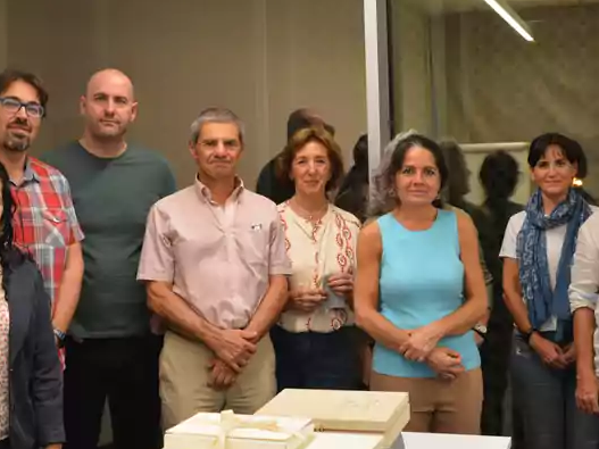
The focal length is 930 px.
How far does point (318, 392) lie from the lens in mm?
2014

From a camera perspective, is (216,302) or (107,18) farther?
(107,18)

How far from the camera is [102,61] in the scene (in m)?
4.26

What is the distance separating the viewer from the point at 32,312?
2393 mm

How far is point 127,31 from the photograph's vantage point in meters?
4.22

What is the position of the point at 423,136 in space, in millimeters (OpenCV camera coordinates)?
(428, -304, 3204)

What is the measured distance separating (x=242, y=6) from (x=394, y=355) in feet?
5.96

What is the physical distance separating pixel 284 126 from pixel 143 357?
4.02ft

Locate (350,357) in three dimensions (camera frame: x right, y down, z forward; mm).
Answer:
(180, 465, 3319)

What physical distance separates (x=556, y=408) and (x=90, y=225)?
1.78m

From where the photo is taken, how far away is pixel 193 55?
4.13 m

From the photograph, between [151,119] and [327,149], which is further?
[151,119]

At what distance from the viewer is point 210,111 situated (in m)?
3.26

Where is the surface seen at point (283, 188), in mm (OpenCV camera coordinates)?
(-62, -145, 3657)

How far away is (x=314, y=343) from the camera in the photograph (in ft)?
10.8

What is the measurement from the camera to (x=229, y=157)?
3.16 meters

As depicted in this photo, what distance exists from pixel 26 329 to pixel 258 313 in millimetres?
959

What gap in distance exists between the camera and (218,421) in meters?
1.50

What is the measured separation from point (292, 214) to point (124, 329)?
2.34 ft

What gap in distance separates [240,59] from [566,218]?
1588 millimetres

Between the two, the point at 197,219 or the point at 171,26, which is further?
the point at 171,26
